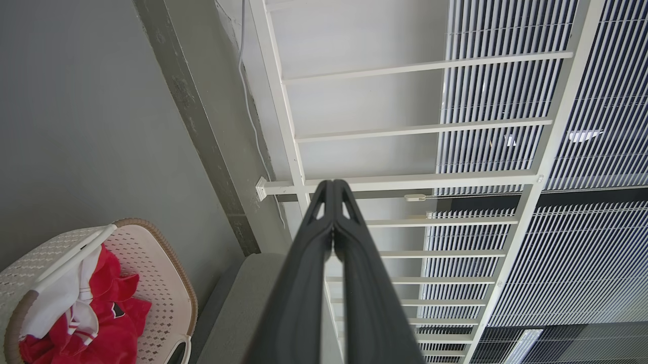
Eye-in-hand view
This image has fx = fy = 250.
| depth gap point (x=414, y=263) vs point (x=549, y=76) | 504 mm. |
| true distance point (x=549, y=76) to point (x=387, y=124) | 522 mm. |
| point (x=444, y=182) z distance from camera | 853 mm. |
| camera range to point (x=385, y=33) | 840 mm. |
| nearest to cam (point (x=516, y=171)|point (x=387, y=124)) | Point (x=516, y=171). |
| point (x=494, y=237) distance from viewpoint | 1007 mm. |
